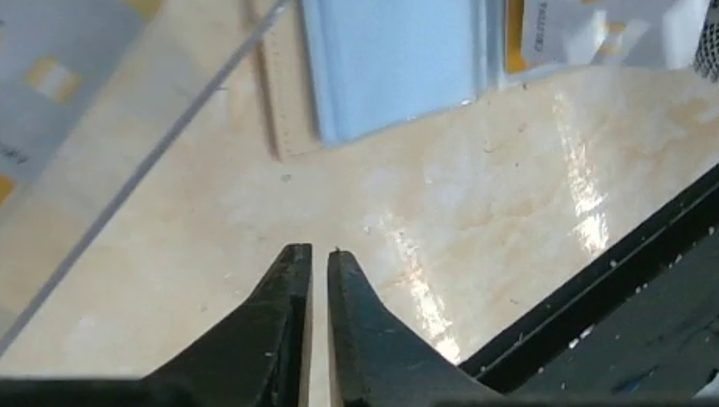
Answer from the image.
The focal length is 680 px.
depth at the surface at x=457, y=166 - 26.3 cm
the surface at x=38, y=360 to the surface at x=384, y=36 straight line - 14.9 cm
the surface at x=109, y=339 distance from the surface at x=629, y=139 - 23.5 cm
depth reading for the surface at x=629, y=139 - 31.1 cm
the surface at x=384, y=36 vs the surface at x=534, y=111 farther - the surface at x=534, y=111
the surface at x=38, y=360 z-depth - 20.6 cm
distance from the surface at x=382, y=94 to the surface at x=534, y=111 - 8.1 cm
